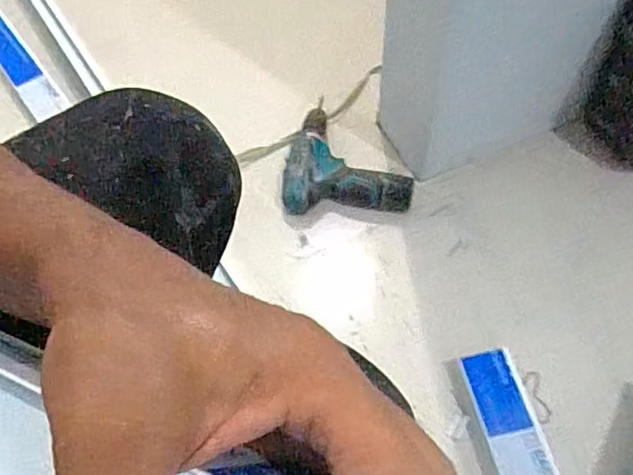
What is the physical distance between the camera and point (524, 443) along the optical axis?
23.69 inches

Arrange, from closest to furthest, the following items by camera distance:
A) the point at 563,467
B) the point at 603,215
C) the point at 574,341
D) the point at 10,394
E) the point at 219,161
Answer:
the point at 10,394
the point at 219,161
the point at 563,467
the point at 574,341
the point at 603,215

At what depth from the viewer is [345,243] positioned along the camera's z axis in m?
0.800

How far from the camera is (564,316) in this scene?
71.5 cm

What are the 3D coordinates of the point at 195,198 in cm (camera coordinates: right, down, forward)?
(-7.9, -2.5, 37.3)

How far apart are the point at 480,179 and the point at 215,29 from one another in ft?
1.799

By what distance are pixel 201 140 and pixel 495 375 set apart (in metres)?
0.449

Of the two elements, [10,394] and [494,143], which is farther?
[494,143]

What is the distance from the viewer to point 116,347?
0.159 meters

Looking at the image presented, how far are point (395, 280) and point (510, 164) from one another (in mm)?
247

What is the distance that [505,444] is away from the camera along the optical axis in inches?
23.80

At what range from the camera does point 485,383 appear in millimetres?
638

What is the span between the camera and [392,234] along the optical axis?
80.4 centimetres

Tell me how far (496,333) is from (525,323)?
0.041 metres

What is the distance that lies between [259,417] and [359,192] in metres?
0.660

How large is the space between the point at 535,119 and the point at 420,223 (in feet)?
0.741

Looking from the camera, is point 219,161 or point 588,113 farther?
point 588,113

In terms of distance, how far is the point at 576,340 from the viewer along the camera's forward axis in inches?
27.60

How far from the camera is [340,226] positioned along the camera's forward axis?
81.0 centimetres

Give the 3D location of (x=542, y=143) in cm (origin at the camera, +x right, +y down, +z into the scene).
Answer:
(33.0, -13.7, 83.1)

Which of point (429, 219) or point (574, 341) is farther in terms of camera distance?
point (429, 219)

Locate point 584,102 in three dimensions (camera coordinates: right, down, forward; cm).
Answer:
(37.9, -19.0, 80.5)

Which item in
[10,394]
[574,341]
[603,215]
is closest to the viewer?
[10,394]
